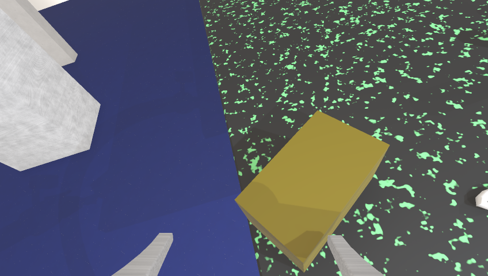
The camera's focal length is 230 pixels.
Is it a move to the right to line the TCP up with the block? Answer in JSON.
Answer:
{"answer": true}
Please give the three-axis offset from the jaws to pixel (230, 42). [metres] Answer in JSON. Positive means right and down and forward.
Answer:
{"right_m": -0.029, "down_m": -0.132, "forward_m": 0.258}
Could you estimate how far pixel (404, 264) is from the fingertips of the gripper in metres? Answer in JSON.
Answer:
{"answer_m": 0.109}
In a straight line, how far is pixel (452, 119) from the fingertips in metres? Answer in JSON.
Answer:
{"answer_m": 0.202}
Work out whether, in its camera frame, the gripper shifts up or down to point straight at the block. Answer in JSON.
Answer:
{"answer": "up"}
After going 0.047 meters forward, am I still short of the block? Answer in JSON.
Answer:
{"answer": false}
